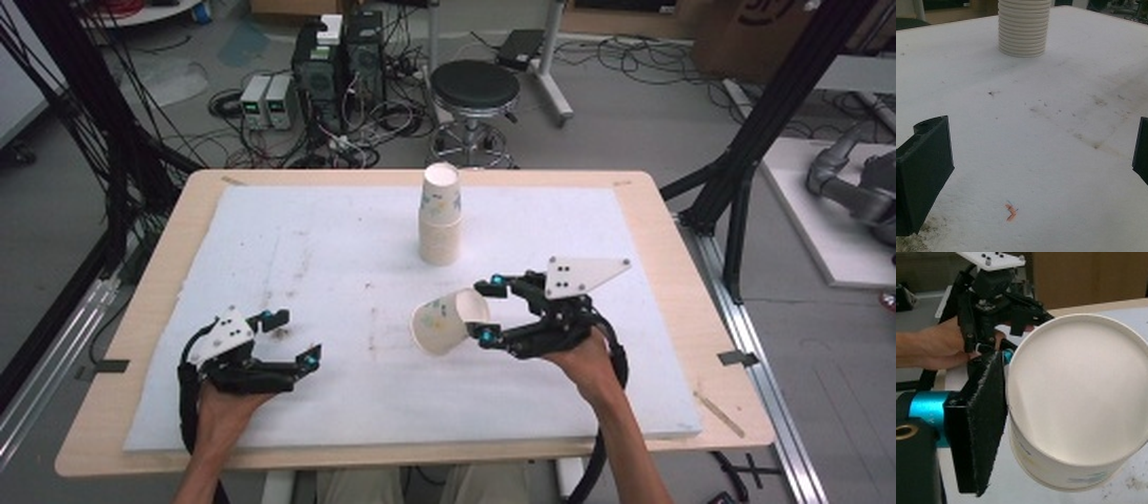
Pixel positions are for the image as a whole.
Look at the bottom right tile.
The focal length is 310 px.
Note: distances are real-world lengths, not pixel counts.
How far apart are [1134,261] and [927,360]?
185.0cm

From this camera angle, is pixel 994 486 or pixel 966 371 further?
pixel 966 371

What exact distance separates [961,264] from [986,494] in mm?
2128

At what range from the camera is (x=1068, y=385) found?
107mm

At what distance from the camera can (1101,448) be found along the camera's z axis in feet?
0.327

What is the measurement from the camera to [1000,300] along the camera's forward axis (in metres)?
0.383

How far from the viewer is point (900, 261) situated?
2.117 m

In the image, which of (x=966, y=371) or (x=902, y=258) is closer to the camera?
(x=966, y=371)

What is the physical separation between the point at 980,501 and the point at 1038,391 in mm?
197

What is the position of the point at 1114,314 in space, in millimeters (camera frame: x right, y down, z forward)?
(181, -124, 578)

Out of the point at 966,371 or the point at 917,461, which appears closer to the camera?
the point at 917,461

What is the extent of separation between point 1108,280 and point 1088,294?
5.99 inches

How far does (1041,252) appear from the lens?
5.924 feet

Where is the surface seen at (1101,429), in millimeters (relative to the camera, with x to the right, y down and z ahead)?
(27, 18, 102)

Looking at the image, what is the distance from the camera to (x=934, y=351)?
0.389 m

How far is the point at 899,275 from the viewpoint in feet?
7.107

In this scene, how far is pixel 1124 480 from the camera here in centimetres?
26.5

